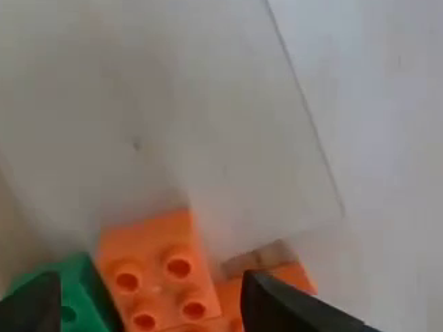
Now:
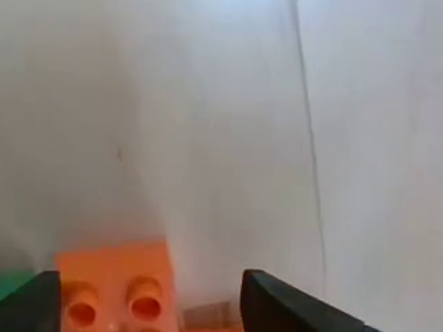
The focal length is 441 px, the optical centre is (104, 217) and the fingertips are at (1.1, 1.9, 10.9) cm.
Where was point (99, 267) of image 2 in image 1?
[134, 242]
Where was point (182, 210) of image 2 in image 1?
[200, 180]
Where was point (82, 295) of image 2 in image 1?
[123, 267]
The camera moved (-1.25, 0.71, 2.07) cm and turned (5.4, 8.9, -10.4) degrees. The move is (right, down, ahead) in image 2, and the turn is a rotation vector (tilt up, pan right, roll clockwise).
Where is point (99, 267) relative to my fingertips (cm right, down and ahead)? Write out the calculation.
Match in image 1: (134, 242)
Lens distortion: small
Corrected for the turn = (134, 242) rotated by (-5.4, -8.9, 10.4) degrees = (57, 283)
Disparity in x = 57 - 99 = -42 px
Pixels from centre = 57 - 104 = -47 px
Depth = (focal length × move right - pixels from centre × move ahead) / disparity = (441 × (-1.25) - (-47) × 2.07) / (-42) = (-551.25 - (-97.29)) / (-42) = -453.96 / (-42) = 10.8 cm
Right of the camera = (x - centre x) × depth / focal length = (99 - 104) × 10.8 / 441 = -0.1 cm
Down from the camera = (y - centre y) × depth / focal length = (267 - 217) × 10.8 / 441 = 1.2 cm
Offset = (right, down, depth) - fingertips = (-0.1, 1.2, 10.8) - (1.1, 1.9, 10.9) = (-1.2, -0.7, -0.1) cm
Between the fingers? yes
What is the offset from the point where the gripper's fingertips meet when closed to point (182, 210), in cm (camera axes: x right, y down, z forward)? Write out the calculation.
Match in image 1: (200, 180)
Lens distortion: small
Corrected for the turn = (200, 180) rotated by (-5.4, -8.9, 10.4) degrees = (131, 233)
Disparity in x = 131 - 182 = -51 px
Pixels from centre = 131 - 104 = 27 px
Depth = (focal length × move right - pixels from centre × move ahead) / disparity = (441 × (-1.25) - 27 × 2.07) / (-51) = (-551.25 - 55.89) / (-51) = -607.14 / (-51) = 11.9 cm
Right of the camera = (x - centre x) × depth / focal length = (182 - 104) × 11.9 / 441 = 2.1 cm
Down from the camera = (y - centre y) × depth / focal length = (210 - 217) × 11.9 / 441 = -0.2 cm
Offset = (right, down, depth) - fingertips = (2.1, -0.2, 11.9) - (1.1, 1.9, 10.9) = (1.0, -2.1, 1.0) cm
Between the fingers? no
